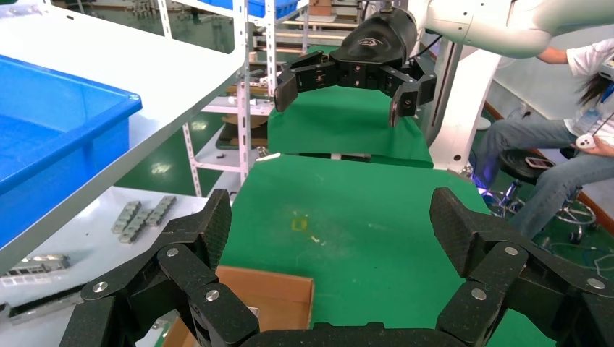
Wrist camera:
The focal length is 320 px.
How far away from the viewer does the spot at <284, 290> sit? approximately 505mm
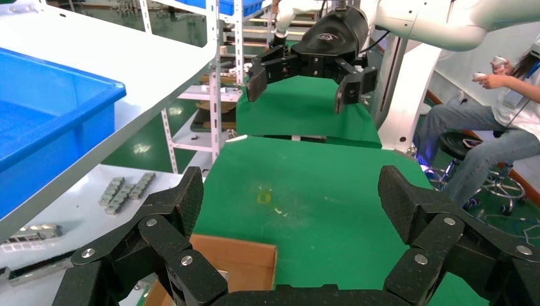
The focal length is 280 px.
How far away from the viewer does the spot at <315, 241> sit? approximately 571mm
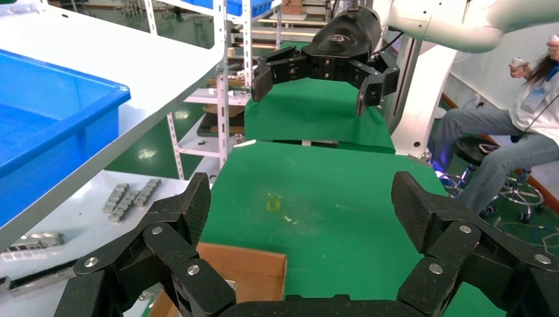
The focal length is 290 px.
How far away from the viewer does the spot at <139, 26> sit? approximately 4810mm
